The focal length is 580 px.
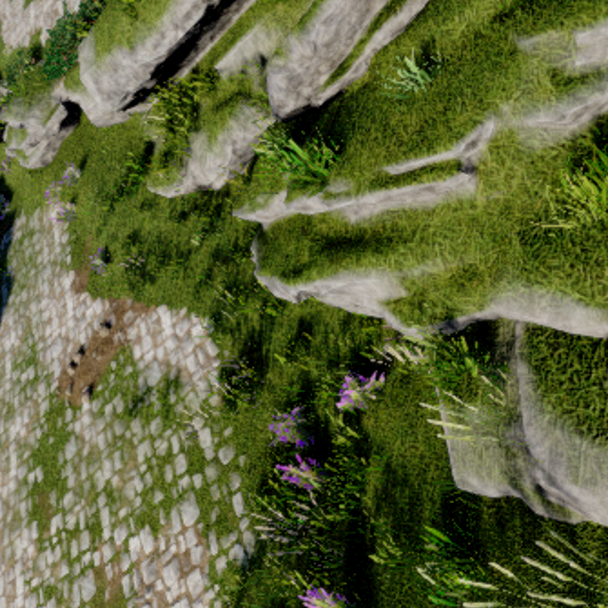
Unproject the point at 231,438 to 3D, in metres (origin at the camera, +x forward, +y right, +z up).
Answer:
(10.34, -1.33, -2.23)

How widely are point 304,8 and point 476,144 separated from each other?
187 inches

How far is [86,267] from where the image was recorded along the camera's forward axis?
14552mm

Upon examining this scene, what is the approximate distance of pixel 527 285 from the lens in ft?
19.5

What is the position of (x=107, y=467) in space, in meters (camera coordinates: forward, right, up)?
(11.74, -4.01, -3.22)

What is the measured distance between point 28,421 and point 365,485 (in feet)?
30.2

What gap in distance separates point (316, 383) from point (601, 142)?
197 inches

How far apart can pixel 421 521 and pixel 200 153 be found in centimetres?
787

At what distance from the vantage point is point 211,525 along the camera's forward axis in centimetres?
992

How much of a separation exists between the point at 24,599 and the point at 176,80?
1104cm

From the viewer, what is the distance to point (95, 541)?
11.3m

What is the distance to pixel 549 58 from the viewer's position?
5.90 metres

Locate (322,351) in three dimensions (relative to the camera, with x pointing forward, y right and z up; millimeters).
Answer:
(9753, 202, -686)

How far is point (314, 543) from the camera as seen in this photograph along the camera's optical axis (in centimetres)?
889

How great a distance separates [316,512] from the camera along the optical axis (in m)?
9.03

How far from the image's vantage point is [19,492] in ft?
43.1

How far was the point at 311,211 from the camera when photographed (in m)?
7.99

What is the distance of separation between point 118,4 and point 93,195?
18.4 ft

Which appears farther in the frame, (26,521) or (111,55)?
(26,521)

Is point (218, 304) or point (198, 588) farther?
point (218, 304)

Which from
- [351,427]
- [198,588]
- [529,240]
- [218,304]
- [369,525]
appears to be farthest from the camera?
[218,304]

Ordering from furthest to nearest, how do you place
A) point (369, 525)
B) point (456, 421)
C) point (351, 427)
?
point (351, 427), point (369, 525), point (456, 421)

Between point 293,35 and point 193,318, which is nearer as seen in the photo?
point 293,35
